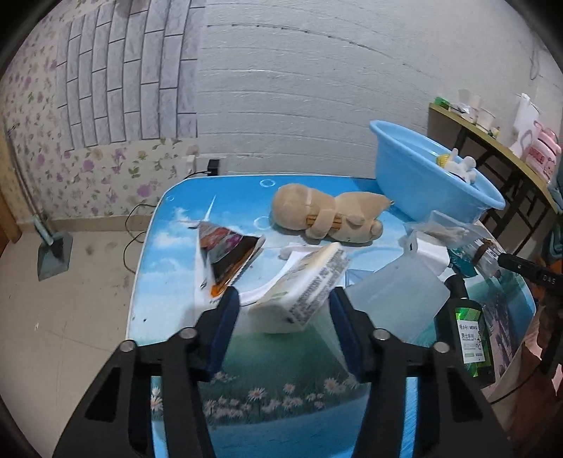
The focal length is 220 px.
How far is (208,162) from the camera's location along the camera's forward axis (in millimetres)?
698

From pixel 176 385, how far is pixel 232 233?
0.405 feet

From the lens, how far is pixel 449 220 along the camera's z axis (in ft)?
0.548

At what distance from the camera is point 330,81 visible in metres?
0.569

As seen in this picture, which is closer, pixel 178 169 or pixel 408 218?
pixel 408 218

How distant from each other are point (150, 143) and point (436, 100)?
45.05 inches

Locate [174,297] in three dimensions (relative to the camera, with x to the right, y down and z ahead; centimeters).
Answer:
(-8.3, 4.7, 14.6)

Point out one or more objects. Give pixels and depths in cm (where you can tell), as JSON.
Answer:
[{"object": "green bottle", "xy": [472, 338]}, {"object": "colourful opened packet", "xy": [229, 257], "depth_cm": 15.3}, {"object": "tan plush dog", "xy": [331, 215], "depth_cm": 18.3}, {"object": "white printed pack", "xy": [306, 285], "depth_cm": 11.2}, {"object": "blue basin", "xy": [422, 176], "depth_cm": 20.5}, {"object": "translucent lidded box", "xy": [398, 292], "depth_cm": 13.8}]

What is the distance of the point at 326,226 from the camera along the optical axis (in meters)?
0.183

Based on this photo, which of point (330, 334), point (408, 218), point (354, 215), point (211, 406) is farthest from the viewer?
point (408, 218)

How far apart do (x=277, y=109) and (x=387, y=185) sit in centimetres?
51.8

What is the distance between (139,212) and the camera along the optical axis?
0.823 metres

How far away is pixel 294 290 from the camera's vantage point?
0.110 meters

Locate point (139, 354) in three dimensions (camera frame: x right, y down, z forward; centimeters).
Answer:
(-5.4, 4.5, 5.9)

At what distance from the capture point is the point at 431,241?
19.3 cm

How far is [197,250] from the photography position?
0.600 feet

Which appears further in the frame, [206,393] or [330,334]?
[330,334]

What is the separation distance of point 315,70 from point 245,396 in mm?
773
